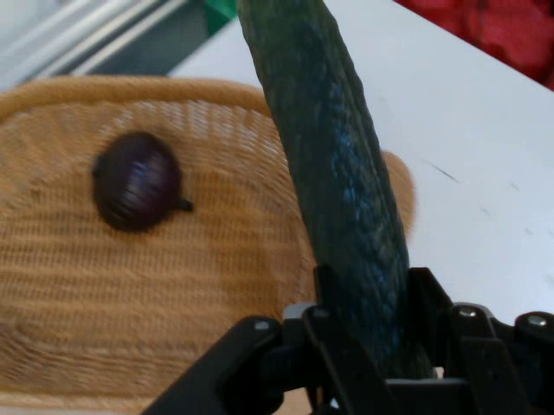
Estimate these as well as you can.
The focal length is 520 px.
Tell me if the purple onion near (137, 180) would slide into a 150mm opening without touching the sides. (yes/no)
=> yes
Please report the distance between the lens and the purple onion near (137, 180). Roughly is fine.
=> 16in.
